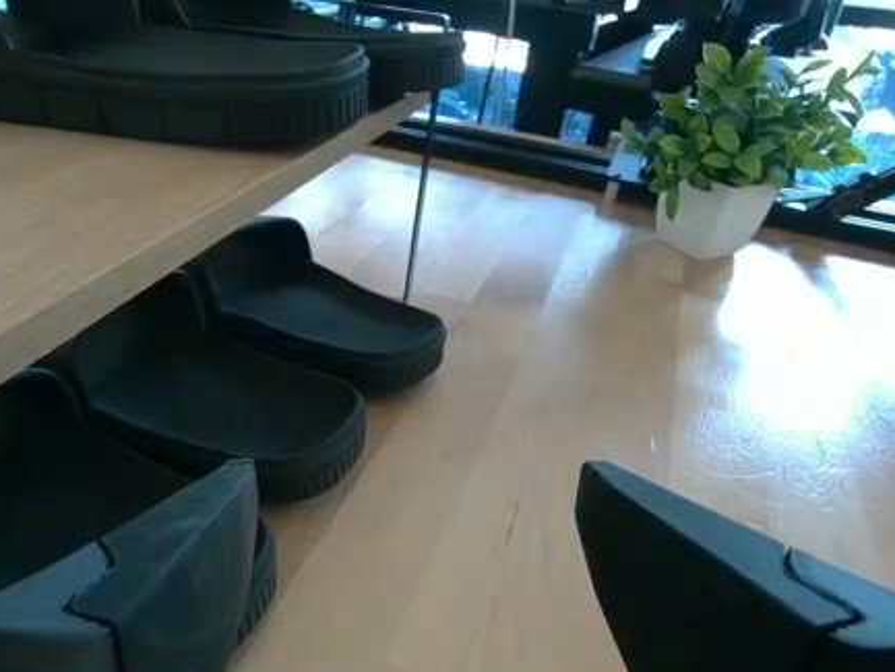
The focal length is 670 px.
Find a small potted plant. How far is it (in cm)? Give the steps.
Position in the image: (736, 125)
Edge pixels: (701, 60), (789, 182)
Size in pixels = sqrt((789 - 701)^2 + (182 - 60)^2) = 150 px
Physical size: about 11.7 cm
Depth = focal length * physical size / size in pixels = 670 * 11.7 / 150 = 52.3 cm
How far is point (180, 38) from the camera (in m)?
0.301
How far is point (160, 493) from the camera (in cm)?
27.7
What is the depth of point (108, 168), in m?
0.233
